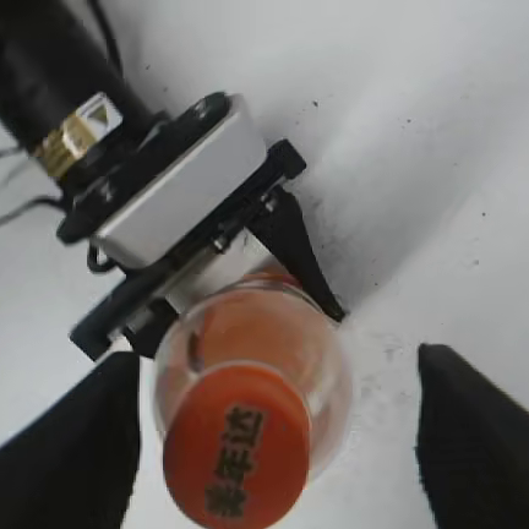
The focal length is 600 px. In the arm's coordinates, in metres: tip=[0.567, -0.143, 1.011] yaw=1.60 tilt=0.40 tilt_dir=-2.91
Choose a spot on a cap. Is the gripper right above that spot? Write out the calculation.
Cap: at (236, 452)
Where the gripper would land: (280, 397)
Gap right in the picture ≈ -0.007 m
Gap up in the picture ≈ -0.008 m
Picture right, in the arm's axes = (cos(yaw), sin(yaw)) = (cos(1.60), sin(1.60)) = (-0.029, 1.000)
Picture up, in the arm's axes = (-sin(yaw), cos(yaw)) = (-1.000, -0.029)
Move = gap right · picture right + gap up · picture up = -0.007 · (-0.029, 1.000) + (-0.008) · (-1.000, -0.029) = (0.008, -0.007) m
Goal = tip + move = (0.567, -0.143) + (0.008, -0.007) = (0.575, -0.150) m
Length of the move = √(0.008² + (-0.007)²) = 0.011 m
Lined up (within 0.02 m)? 0.011 < 0.02, so yes
